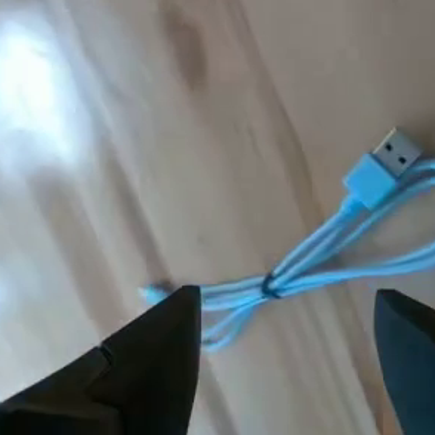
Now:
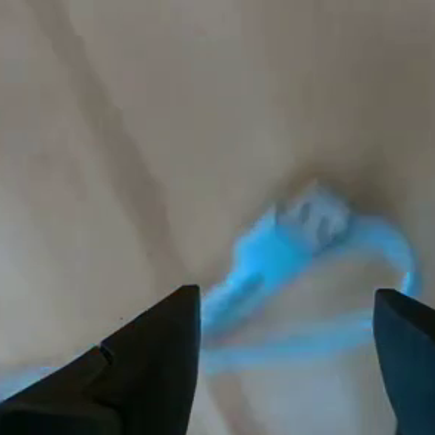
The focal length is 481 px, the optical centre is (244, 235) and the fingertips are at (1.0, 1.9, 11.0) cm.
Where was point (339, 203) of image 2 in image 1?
[412, 146]
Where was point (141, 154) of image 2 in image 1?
[291, 122]
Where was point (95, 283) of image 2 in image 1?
[260, 216]
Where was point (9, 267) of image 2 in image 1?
[214, 206]
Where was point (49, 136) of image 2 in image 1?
[240, 115]
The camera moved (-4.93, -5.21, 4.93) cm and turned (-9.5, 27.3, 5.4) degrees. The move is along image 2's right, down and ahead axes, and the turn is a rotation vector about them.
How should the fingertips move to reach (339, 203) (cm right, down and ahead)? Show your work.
Match in image 1: (412, 146)
Lens distortion: small
Corrected for the turn = (412, 146) rotated by (9.5, -27.3, -5.4) degrees = (165, 60)
Parallax in x = 165 − 339 = -174 px
Pixels from centre = 165 − 244 = -79 px
Depth = (focal length × move right − pixels from centre × move ahead) / parallax = (481 × (-4.93) − (-79) × 4.93) / (-174) = (-2371.33 − (-389.47)) / (-174) = -1981.86 / (-174) = 11.4 cm
Right of the camera = (x − centre x) × depth / focal length = (339 − 244) × 11.4 / 481 = 2.3 cm
Down from the camera = (y − centre y) × depth / focal length = (203 − 235) × 11.4 / 481 = -0.8 cm
Offset = (right, down, depth) − fingertips = (2.3, -0.8, 11.4) − (1.0, 1.9, 11.0) = (1.3, -2.7, 0.4) cm
Is that point where the fingertips would close? no
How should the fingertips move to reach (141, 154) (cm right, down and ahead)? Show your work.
Match in image 1: (291, 122)
Lens distortion: small
Corrected for the turn = (291, 122) rotated by (9.5, -27.3, -5.4) degrees = (31, 27)
Parallax in y = 27 − 154 = -127 px
Pixels from centre = 27 − 235 = -208 px
Depth = (focal length × move down − pixels from centre × move ahead) / parallax = (481 × (-5.21) − (-208) × 4.93) / (-127) = (-2506.01 − (-1025.44)) / (-127) = -1480.57 / (-127) = 11.7 cm
Right of the camera = (x − centre x) × depth / focal length = (141 − 244) × 11.7 / 481 = -2.5 cm
Down from the camera = (y − centre y) × depth / focal length = (154 − 235) × 11.7 / 481 = -2.0 cm
Offset = (right, down, depth) − fingertips = (-2.5, -2.0, 11.7) − (1.0, 1.9, 11.0) = (-3.5, -3.9, 0.7) cm
Is that point where the fingertips would close? no
